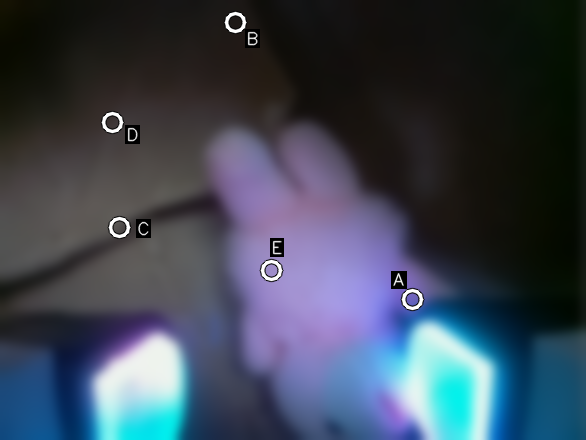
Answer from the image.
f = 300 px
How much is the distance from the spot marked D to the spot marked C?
around 3.4 centimetres
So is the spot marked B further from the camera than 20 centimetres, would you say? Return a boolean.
false
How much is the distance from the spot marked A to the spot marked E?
around 3.1 centimetres
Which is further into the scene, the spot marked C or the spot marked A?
the spot marked C
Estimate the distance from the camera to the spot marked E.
around 6.5 centimetres
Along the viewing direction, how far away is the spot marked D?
around 9.3 centimetres
